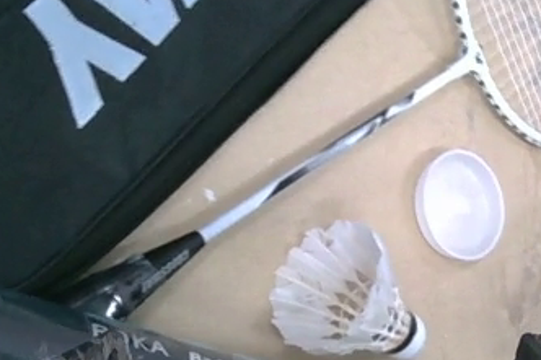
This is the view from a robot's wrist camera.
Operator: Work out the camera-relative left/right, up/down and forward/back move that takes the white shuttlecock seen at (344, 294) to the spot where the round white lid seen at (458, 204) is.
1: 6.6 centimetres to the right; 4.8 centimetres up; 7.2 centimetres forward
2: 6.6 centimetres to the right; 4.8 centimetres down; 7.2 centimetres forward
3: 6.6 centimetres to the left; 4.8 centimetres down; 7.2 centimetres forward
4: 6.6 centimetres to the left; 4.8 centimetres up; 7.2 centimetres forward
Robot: 1
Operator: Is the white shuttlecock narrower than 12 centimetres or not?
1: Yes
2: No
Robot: 1
